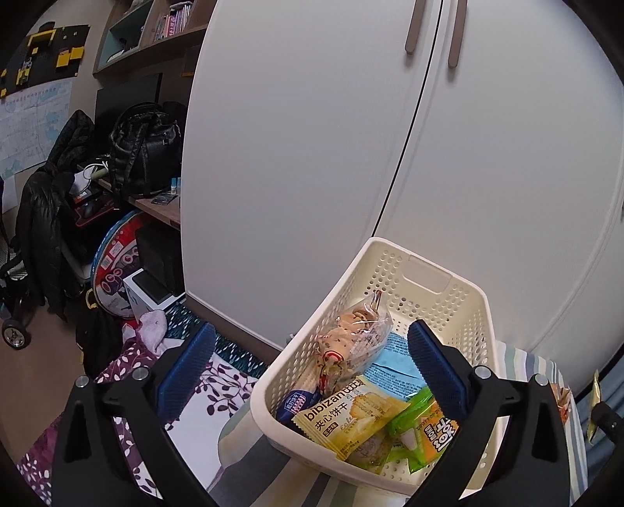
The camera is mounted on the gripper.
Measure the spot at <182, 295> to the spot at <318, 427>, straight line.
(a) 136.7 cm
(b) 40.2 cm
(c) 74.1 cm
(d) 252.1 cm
(c) 74.1 cm
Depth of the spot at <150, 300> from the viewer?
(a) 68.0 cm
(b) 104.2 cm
(a) 68.0 cm
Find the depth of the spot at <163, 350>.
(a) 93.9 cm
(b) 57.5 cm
(b) 57.5 cm
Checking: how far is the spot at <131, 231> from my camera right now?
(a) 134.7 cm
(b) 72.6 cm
(b) 72.6 cm
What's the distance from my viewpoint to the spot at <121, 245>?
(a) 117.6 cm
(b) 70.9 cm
(b) 70.9 cm
